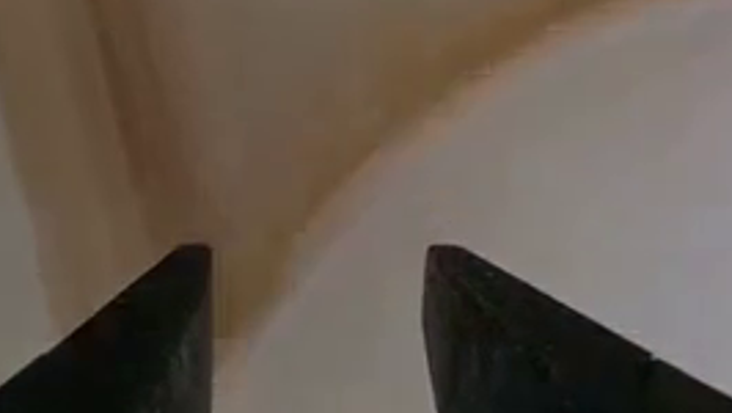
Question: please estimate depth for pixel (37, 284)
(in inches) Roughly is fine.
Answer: 5 inches

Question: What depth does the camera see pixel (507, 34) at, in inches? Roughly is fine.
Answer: 5 inches

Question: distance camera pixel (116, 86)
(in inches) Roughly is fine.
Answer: 5 inches

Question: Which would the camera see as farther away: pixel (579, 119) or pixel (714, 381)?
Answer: pixel (714, 381)

